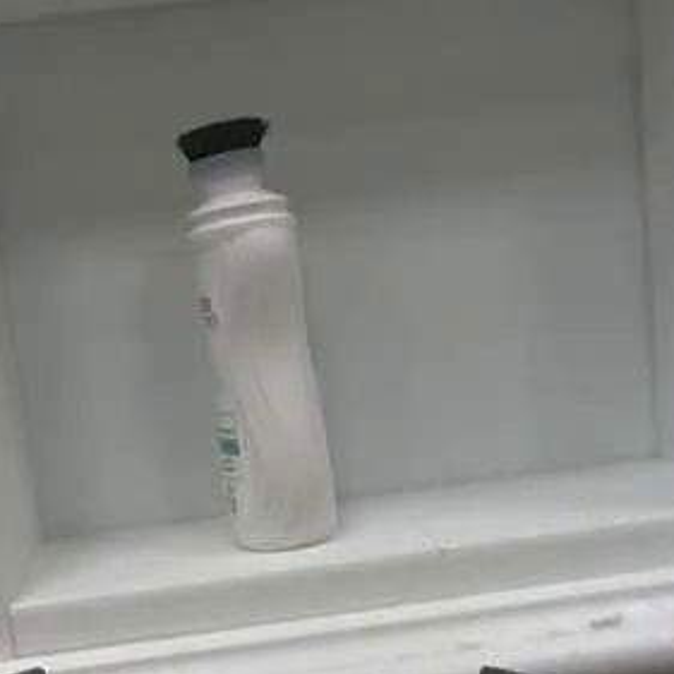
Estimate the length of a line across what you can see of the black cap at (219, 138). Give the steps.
Physical span ≈ 3.0 cm
Opposite edges: (181, 147), (268, 127)
Span in pixels = √((268 - 181)² + (147 - 127)²) = 89 px
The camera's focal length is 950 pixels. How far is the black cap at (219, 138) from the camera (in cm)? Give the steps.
Distance from the camera = focal length × physical span / span in pixels = 950 × 3.0 / 89 = 32.0 cm
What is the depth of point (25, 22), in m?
0.366
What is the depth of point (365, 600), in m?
0.316
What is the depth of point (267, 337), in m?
0.325
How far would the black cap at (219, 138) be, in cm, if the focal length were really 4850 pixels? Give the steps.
Distance from the camera = focal length × physical span / span in pixels = 4850 × 3.0 / 89 = 163.5 cm
